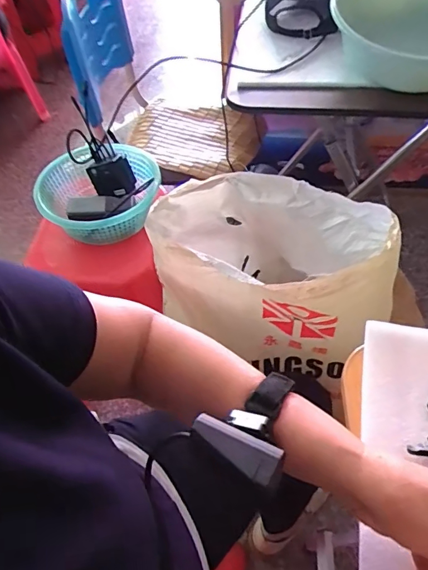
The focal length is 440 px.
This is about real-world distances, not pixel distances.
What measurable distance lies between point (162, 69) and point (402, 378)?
2.18 metres

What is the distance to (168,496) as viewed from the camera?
0.46 metres

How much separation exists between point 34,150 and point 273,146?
51.65 inches

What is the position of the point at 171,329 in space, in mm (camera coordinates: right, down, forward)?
(-38, 40, 397)

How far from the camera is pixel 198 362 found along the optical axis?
395 millimetres

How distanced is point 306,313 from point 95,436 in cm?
41.6

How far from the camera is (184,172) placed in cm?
113.9

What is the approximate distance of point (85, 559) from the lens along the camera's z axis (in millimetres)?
235

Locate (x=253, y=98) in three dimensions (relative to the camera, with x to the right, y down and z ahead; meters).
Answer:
(0.074, -0.348, 0.823)

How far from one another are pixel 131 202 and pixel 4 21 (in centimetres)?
179.8

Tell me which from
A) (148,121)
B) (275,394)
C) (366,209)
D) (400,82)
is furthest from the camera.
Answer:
(148,121)

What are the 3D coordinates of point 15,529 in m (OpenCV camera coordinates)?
(-0.096, 0.119, 0.215)

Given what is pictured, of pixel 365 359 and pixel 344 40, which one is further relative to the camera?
pixel 344 40

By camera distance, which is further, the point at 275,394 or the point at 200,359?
the point at 200,359

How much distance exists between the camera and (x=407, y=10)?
878 millimetres

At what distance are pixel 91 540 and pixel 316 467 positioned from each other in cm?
16.0

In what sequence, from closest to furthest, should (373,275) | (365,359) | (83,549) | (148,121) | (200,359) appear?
(83,549) < (200,359) < (365,359) < (373,275) < (148,121)

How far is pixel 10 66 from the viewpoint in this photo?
83.15 inches

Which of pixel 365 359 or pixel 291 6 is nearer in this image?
pixel 365 359

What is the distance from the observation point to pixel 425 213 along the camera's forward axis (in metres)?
1.65

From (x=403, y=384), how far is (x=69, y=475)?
1.046 feet

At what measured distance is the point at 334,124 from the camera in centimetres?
129.6

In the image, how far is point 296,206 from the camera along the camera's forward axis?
2.600 feet
